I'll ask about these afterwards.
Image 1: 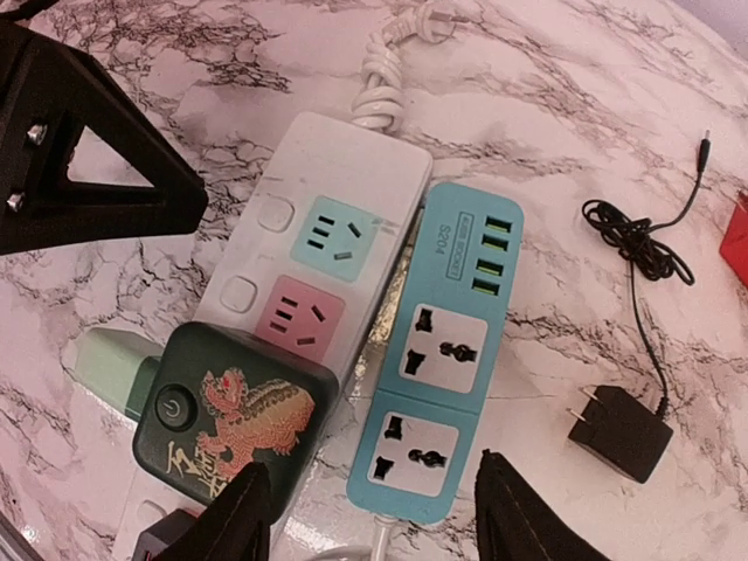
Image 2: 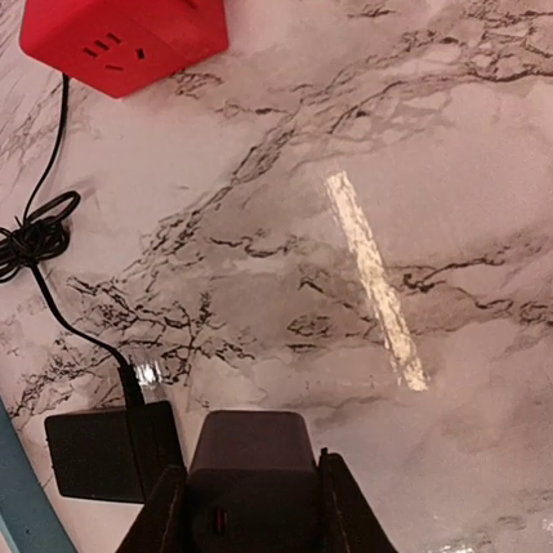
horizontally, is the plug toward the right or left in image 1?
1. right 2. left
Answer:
1. right
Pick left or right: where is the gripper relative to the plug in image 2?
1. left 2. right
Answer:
2. right
